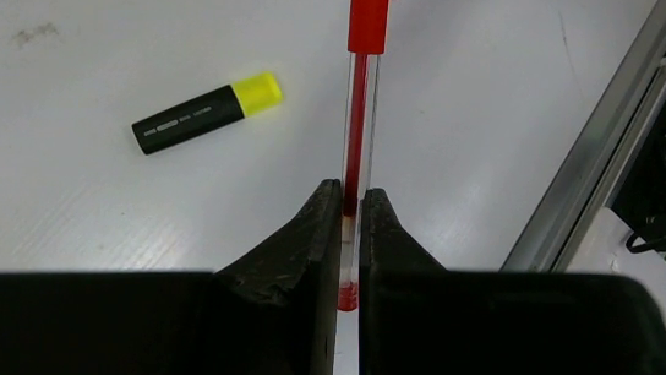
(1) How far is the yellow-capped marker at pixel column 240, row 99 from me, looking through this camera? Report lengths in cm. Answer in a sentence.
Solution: Seen from the camera, the yellow-capped marker at pixel column 240, row 99 lies at a depth of 35 cm.
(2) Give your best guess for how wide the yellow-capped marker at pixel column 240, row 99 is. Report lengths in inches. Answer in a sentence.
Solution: From the image, the width of the yellow-capped marker at pixel column 240, row 99 is estimated at 1 in.
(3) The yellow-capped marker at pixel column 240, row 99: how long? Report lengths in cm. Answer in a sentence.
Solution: The longest visible dimension of the yellow-capped marker at pixel column 240, row 99 is 10 cm.
